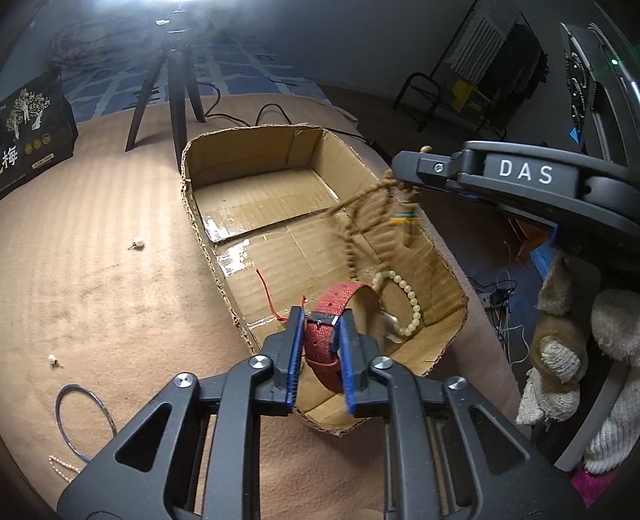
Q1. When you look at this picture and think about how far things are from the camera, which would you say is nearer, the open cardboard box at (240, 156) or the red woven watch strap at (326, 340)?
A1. The red woven watch strap.

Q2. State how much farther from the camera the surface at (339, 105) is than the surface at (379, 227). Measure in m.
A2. 1.013 m.

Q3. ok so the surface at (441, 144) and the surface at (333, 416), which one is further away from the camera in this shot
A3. The surface at (441, 144).

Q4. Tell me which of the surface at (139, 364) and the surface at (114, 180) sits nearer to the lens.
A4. The surface at (139, 364).

